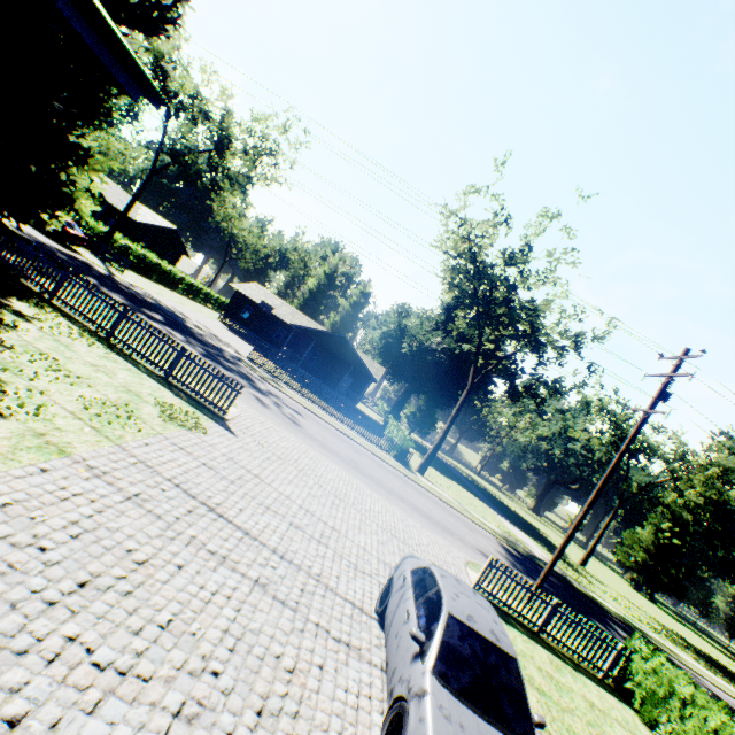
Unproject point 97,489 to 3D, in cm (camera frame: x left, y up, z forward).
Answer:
(426, -193, 579)

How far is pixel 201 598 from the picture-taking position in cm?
509

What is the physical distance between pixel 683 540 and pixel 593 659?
207 feet

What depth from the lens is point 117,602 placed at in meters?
4.31

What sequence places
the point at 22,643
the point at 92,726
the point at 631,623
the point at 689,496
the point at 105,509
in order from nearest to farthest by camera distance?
1. the point at 92,726
2. the point at 22,643
3. the point at 105,509
4. the point at 631,623
5. the point at 689,496

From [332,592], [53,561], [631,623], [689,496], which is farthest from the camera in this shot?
[689,496]

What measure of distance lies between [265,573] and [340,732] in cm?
255

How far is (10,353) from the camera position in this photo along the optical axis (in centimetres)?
797

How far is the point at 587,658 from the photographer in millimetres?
12016

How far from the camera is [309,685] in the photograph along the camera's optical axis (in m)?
4.89

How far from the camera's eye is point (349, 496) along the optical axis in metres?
13.2

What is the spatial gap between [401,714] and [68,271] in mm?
15720

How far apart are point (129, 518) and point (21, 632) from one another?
87.6 inches

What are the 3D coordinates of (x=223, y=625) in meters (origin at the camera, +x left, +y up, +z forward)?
(1.93, -3.45, 4.91)

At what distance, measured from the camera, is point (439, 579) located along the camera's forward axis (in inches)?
256

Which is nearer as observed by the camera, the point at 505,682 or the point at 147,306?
the point at 505,682

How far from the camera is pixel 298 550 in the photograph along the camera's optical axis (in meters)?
7.78

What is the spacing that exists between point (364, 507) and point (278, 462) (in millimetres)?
3559

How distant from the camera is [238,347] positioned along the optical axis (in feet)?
108

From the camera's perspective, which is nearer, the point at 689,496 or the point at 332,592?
the point at 332,592

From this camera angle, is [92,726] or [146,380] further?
[146,380]

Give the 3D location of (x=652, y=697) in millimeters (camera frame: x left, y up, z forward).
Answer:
(-8281, -9581, 10664)

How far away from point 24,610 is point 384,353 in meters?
54.4
